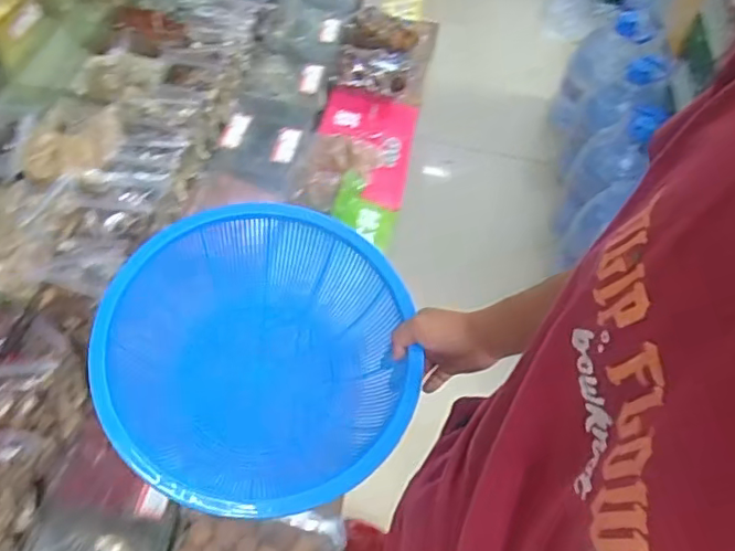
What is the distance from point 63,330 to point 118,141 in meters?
0.326

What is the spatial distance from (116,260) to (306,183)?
1.306 ft

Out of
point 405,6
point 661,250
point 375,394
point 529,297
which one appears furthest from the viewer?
point 405,6

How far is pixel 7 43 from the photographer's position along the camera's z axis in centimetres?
98.0

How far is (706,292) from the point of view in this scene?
0.831 feet

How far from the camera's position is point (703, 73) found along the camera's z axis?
5.170 feet

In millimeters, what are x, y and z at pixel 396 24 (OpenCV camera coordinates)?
(60, -537, 1335)

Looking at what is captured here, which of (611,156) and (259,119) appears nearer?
(259,119)

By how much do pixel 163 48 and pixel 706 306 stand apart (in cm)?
115.9

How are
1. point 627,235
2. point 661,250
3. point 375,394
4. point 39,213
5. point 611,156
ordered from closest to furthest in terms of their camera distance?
point 661,250 < point 627,235 < point 375,394 < point 39,213 < point 611,156

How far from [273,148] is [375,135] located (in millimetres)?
236

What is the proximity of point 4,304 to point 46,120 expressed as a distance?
349 millimetres

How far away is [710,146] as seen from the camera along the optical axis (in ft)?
0.994

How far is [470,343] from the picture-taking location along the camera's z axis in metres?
0.673

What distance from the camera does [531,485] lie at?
353 mm

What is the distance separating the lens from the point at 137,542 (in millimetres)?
747

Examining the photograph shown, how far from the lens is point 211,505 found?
0.609 meters

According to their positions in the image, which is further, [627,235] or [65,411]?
[65,411]

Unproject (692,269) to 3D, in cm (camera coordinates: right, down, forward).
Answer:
(13.0, -0.3, 26.5)

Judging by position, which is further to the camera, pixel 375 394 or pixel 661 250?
pixel 375 394

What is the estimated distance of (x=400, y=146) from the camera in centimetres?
124.9

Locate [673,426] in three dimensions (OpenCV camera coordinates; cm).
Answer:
(11.5, 5.7, 25.1)

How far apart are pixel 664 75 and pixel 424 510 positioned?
158.9cm
